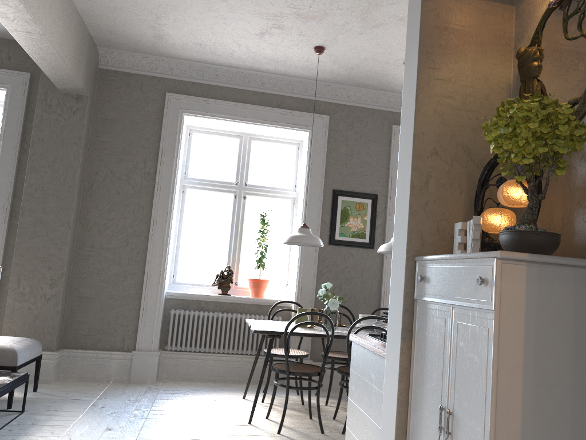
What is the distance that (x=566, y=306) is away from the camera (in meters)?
1.54

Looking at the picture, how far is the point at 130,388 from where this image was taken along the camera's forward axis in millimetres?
4781

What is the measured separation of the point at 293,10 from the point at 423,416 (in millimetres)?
3334

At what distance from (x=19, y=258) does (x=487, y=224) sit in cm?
443

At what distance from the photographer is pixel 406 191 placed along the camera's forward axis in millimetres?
2215

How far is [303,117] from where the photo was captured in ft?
18.4

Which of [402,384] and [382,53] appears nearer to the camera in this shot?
[402,384]

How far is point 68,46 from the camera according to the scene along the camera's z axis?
4.25 meters

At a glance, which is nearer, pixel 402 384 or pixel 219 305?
pixel 402 384

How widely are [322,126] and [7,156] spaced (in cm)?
320

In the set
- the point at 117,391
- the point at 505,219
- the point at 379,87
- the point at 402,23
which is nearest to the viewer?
the point at 505,219

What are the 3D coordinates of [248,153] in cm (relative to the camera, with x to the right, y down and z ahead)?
(-77, -77, 587)

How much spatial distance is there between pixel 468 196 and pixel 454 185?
3.1 inches

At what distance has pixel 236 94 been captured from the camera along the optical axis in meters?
5.50

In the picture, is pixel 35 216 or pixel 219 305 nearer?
pixel 35 216

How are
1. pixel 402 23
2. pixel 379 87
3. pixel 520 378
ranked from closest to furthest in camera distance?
pixel 520 378 < pixel 402 23 < pixel 379 87

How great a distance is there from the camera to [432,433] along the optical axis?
1834mm

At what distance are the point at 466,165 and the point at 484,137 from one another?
0.16m

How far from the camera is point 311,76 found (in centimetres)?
543

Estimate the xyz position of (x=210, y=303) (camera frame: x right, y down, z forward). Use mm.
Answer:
(-1119, 896, 5452)

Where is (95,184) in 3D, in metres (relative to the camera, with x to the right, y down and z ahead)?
(-2.22, -0.36, 5.14)

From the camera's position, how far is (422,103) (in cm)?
222

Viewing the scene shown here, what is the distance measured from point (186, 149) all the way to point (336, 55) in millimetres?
2014
